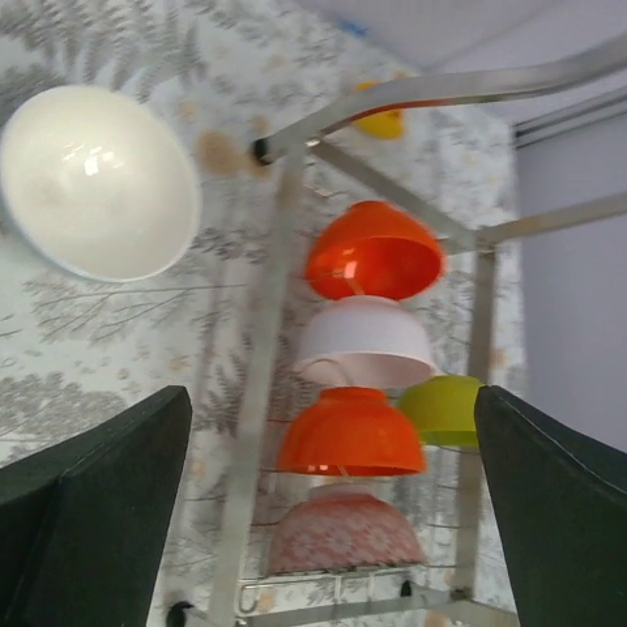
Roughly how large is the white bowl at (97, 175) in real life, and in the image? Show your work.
True span ≈ 11.0 cm
Edges: (34, 247), (161, 121)
Span in the image = sqrt((161 - 34)^2 + (247 - 121)^2) = 179 px
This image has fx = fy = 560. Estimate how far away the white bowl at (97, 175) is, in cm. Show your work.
Distance from the camera = focal length * true span / span in the image = 560 * 11.0 / 179 = 34.4 cm
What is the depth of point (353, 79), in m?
0.59
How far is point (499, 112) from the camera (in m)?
0.81
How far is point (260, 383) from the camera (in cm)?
40.2
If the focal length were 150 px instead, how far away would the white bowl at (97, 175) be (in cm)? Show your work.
Distance from the camera = focal length * true span / span in the image = 150 * 11.0 / 179 = 9.2 cm
